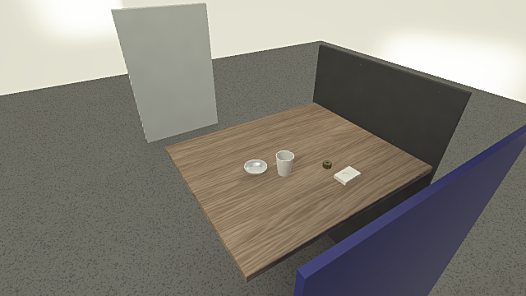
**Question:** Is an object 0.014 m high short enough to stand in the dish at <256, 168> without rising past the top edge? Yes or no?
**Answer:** Yes.

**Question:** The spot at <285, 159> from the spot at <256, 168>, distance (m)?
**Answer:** Approximately 0.126 m.

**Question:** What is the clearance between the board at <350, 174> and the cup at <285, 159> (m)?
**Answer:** Approximately 0.172 m.

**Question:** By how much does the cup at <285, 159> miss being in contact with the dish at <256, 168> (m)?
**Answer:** Approximately 0.041 m.

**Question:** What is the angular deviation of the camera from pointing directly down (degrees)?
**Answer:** Approximately 56 deg.

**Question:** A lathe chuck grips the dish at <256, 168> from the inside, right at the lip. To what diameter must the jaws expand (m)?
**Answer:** Approximately 0.089 m.

